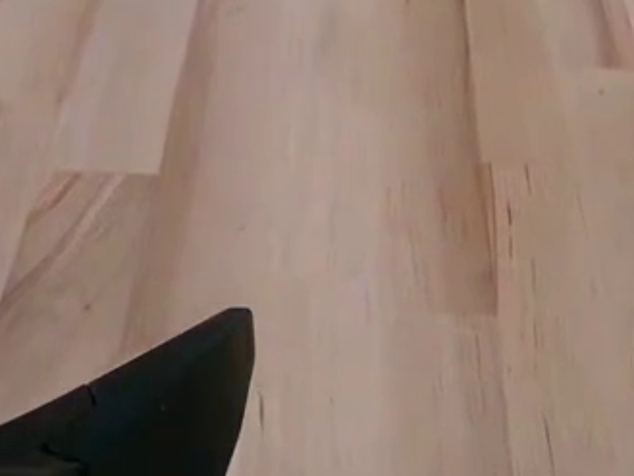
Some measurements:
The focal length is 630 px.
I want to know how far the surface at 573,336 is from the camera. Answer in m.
Around 0.234 metres.
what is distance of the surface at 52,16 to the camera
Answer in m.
Around 0.316 metres.
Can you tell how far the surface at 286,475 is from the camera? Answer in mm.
Around 212 millimetres.
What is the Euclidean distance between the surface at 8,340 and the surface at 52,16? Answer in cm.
Around 16.4 centimetres.
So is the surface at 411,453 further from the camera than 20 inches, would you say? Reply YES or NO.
NO.
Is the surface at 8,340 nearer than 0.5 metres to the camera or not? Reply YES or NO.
YES.
